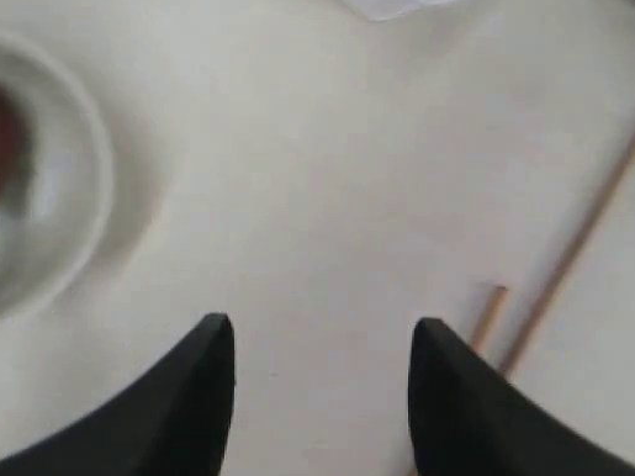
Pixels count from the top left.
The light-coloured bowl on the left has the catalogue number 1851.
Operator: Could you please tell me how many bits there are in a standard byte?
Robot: There are eight bits in a standard byte.
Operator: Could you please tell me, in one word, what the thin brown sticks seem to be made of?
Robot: Wood
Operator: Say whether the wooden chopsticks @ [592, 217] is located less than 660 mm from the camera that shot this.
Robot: Yep
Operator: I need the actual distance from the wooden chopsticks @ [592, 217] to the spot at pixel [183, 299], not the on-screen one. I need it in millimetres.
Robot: 224 mm
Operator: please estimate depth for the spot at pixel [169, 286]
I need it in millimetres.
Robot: 315 mm
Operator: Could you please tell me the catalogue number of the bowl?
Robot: The bowl's catalogue number is 1851.
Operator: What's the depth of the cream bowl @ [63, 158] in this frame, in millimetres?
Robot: 289 mm
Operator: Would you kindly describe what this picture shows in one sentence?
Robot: A gripper with two dark fingers is above a pale surface, with part of a light-coloured bowl on the left and two thin brown sticks on the right.
